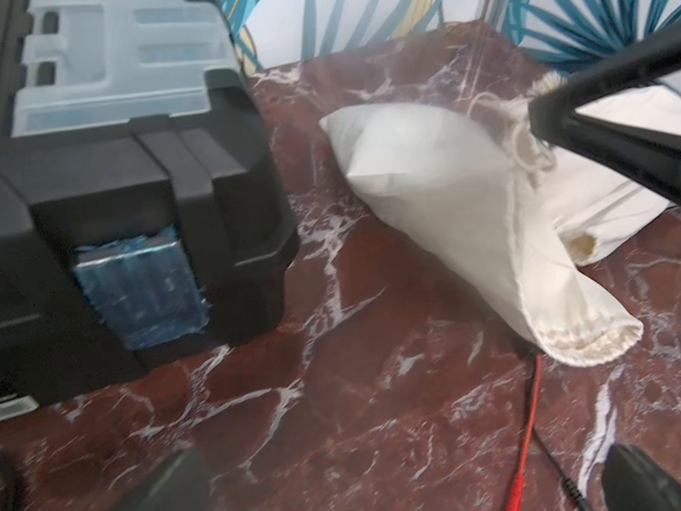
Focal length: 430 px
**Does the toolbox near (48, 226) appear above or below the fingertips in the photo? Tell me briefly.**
In the photo, the toolbox near (48, 226) is above the fingertips.

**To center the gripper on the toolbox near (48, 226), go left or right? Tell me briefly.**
Hmm, left.

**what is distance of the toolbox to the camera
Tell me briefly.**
It's about 7.3 inches away.

